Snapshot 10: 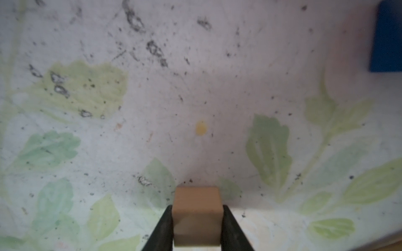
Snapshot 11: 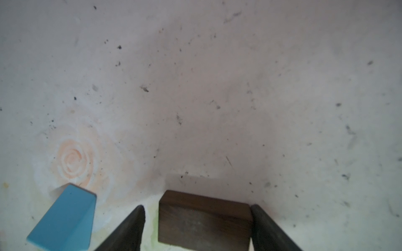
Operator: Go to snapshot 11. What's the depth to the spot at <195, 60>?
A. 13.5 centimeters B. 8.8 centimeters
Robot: B. 8.8 centimeters
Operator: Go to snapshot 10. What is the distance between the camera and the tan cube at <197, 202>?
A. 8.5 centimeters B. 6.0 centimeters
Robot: A. 8.5 centimeters
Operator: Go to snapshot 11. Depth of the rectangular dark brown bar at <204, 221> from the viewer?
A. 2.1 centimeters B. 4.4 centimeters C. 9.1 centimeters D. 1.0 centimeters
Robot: C. 9.1 centimeters
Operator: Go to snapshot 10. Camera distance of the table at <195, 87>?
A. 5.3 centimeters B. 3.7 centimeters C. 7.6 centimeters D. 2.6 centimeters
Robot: C. 7.6 centimeters
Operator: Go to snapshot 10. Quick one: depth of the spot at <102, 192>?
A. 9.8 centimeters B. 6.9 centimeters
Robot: A. 9.8 centimeters
